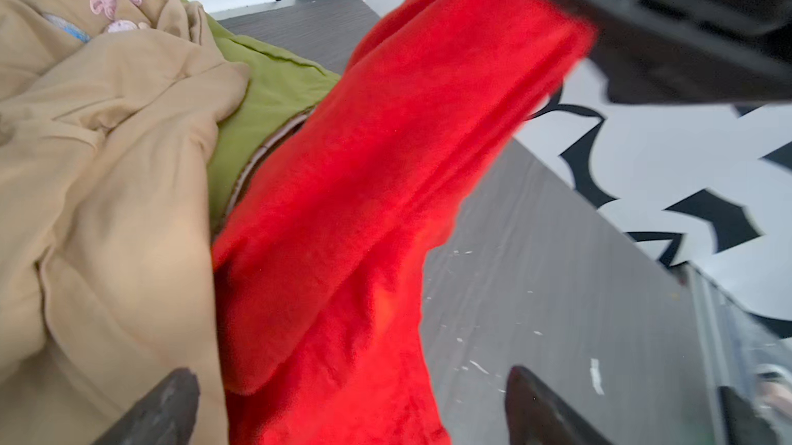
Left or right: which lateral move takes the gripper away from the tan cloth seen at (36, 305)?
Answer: right
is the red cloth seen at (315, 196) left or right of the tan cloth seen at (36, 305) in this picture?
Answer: right
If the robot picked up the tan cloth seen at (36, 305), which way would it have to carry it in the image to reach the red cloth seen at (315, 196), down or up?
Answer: up
